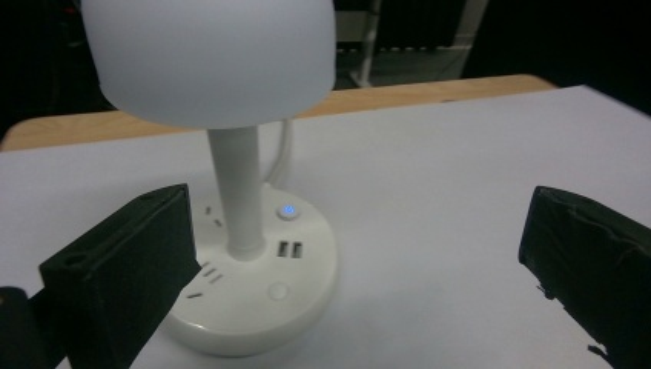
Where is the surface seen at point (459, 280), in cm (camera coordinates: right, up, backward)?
(9.8, -7.0, -24.2)

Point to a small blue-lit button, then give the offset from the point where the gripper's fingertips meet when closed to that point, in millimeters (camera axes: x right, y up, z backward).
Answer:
[289,211], offset (-35, -17, -123)

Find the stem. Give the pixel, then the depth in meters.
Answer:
[237,191], 0.168 meters

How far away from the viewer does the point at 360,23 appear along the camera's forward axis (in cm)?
160.5

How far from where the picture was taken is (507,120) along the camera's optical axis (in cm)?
43.5

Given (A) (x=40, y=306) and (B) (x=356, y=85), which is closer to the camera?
(A) (x=40, y=306)

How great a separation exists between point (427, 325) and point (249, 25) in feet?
0.657

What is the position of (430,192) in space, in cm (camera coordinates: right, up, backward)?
(9.9, -0.8, -31.3)

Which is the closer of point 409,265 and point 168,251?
point 168,251

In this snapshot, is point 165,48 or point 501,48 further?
point 501,48

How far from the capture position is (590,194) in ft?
1.090

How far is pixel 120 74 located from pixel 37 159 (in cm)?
27.7

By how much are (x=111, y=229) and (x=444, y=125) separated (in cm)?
40.2

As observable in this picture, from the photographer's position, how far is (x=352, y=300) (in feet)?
0.727

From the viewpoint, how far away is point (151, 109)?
0.349 feet

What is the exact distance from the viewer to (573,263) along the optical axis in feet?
0.234

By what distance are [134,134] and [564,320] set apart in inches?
16.73

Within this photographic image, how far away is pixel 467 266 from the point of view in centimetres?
25.2

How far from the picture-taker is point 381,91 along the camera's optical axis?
503mm
